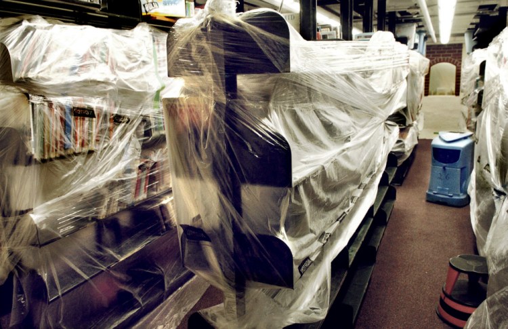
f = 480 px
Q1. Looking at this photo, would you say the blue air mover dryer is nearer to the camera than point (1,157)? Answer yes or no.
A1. No.

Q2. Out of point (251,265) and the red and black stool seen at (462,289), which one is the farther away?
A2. red and black stool seen at (462,289)

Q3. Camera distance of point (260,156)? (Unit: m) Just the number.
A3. 1.98

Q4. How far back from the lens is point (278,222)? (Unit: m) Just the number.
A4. 2.00

